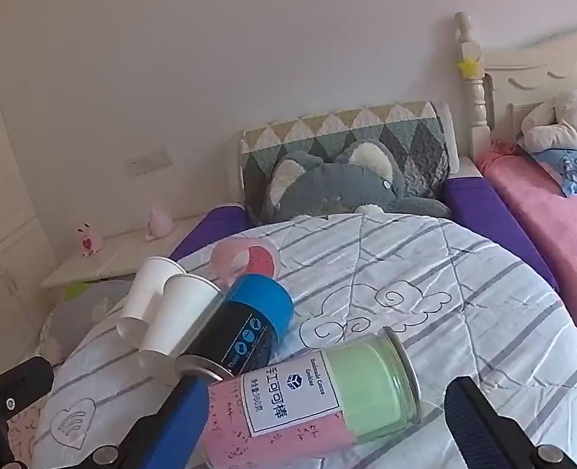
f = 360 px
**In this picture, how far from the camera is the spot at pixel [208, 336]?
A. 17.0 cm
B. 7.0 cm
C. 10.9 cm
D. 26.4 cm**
D.

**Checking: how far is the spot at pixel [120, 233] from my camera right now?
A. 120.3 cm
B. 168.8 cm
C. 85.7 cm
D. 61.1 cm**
B.

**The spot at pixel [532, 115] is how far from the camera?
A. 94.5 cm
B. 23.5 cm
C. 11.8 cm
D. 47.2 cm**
A.

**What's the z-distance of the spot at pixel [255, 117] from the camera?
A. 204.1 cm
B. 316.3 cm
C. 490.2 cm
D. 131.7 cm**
D.

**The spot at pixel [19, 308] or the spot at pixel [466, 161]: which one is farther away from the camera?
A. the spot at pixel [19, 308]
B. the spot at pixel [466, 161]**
A.

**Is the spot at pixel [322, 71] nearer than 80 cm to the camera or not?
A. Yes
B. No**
B.

